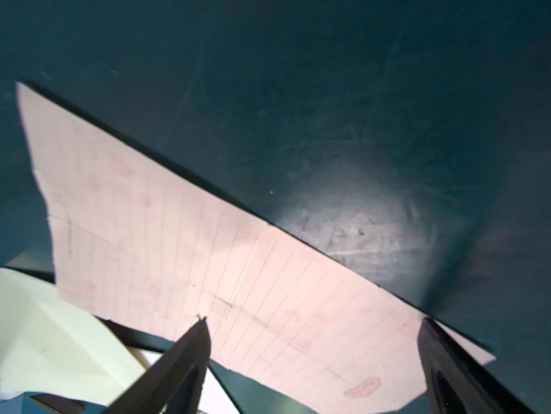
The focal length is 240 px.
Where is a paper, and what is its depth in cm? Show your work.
Pixel: (162, 256)
Opposite edges: (40, 190), (412, 399)
Size in pixels = sqrt((412 - 40)^2 + (399 - 190)^2) = 427 px
Physical size: about 22.9 cm
Distance from the camera = focal length * physical size / size in pixels = 240 * 22.9 / 427 = 12.9 cm
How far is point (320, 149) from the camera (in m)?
0.074
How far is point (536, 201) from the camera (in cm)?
6.5
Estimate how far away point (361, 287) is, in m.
0.099
